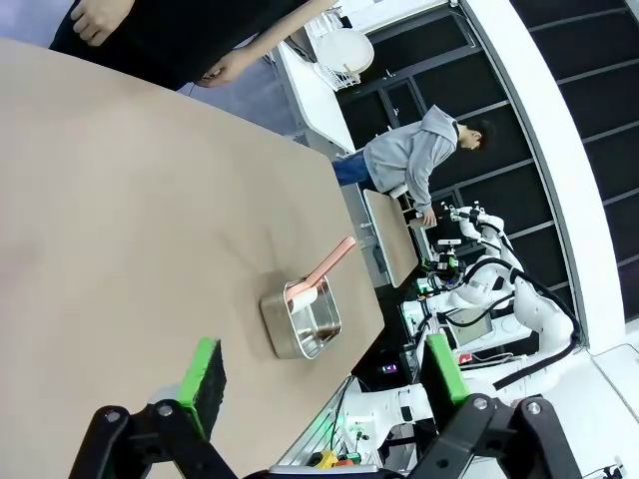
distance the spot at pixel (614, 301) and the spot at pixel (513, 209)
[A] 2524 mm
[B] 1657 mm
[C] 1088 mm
B

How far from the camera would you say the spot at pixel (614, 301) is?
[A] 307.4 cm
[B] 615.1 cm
A

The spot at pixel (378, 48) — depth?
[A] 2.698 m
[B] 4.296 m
B

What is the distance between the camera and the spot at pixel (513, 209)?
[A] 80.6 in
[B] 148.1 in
B

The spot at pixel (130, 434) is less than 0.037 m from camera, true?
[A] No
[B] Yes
A

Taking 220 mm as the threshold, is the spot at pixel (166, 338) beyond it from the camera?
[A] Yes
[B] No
A

